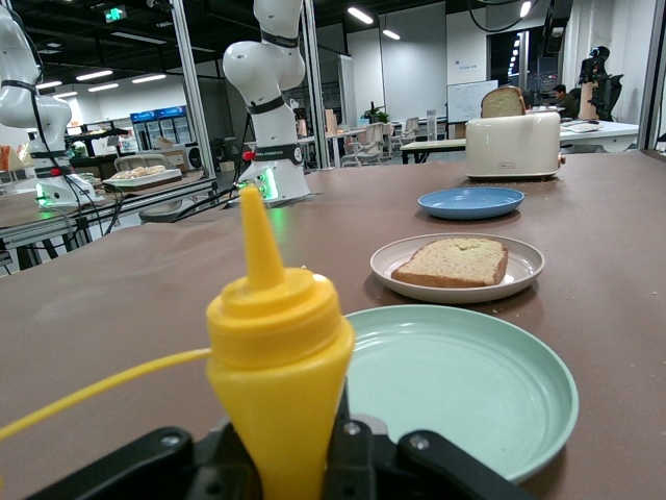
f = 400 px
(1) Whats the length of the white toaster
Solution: About 0.225m
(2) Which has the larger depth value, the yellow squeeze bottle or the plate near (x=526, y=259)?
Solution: The plate
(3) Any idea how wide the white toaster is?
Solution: About 0.149m
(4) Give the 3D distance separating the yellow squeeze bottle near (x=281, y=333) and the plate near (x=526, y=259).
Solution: About 0.450m
